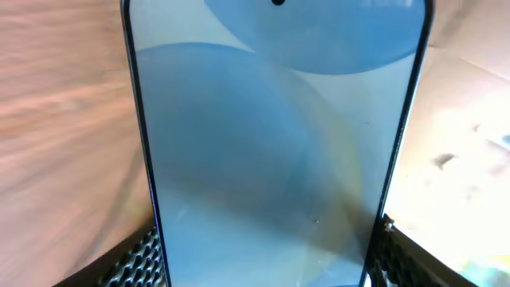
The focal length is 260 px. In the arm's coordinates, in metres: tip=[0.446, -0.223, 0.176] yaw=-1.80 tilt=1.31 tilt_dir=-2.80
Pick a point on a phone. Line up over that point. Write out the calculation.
Phone: at (271, 143)
Spot straight below the gripper: (253, 235)
Offset right in the image: about 0.029 m
Offset up in the image: about 0.024 m
Image right, in the arm's axes = (cos(yaw), sin(yaw)) = (cos(-1.80), sin(-1.80)) = (-0.227, -0.974)
Image up, in the arm's axes = (-sin(yaw), cos(yaw)) = (0.974, -0.227)
Move = offset right * image right + offset up * image up = 0.029 * (-0.227, -0.974) + 0.024 * (0.974, -0.227) = (0.017, -0.034) m
Goal = tip + move = (0.446, -0.223) + (0.017, -0.034) = (0.463, -0.257) m
Distance to move = sqrt(0.017^2 + (-0.034)^2) = 0.038 m
Already lined up (within 0.02 m)? 0.038 >= 0.02, so no
